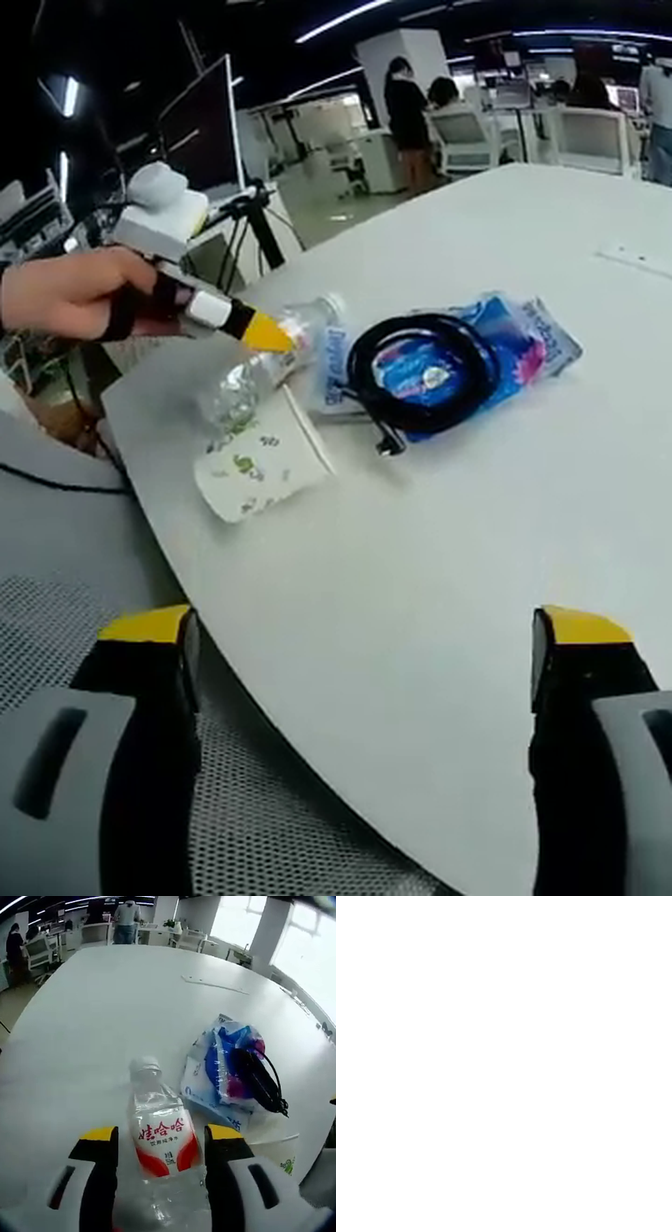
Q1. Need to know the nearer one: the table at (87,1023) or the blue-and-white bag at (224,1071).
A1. blue-and-white bag

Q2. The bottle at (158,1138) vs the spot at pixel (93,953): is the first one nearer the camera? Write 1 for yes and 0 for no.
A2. 1

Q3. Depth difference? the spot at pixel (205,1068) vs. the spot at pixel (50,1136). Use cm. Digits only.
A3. 8.6

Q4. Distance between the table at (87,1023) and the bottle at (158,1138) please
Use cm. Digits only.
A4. 21.5

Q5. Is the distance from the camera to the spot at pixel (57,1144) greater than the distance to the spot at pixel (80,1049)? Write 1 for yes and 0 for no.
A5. 0

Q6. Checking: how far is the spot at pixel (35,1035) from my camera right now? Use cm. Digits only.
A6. 18.0

